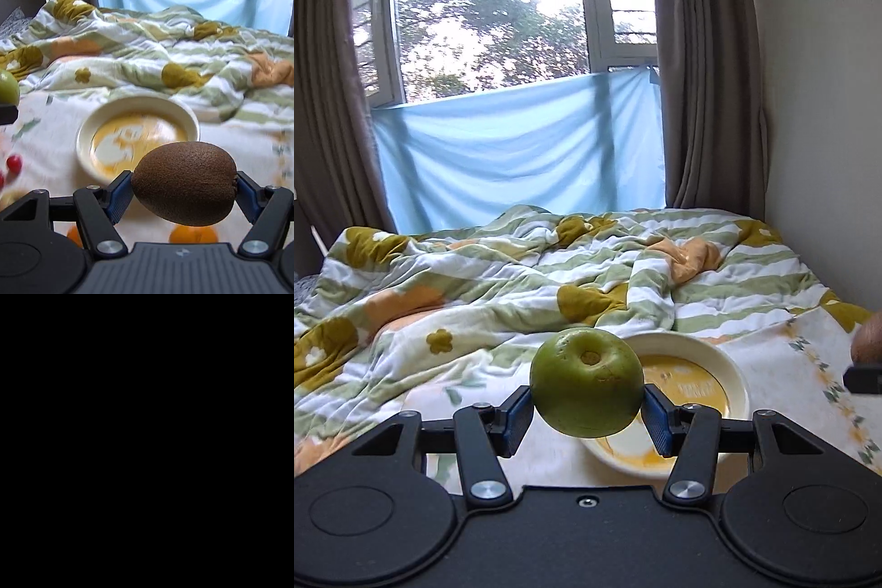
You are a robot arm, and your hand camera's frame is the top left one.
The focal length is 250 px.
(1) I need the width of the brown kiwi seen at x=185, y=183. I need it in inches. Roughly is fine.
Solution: Somewhere near 2 inches.
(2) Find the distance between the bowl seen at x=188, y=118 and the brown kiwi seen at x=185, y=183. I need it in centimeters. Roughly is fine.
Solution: 29 centimeters
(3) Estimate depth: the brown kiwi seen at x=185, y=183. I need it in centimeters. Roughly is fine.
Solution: Estimated at 11 centimeters.
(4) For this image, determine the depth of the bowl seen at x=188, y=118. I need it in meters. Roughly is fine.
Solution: 0.40 meters or so.
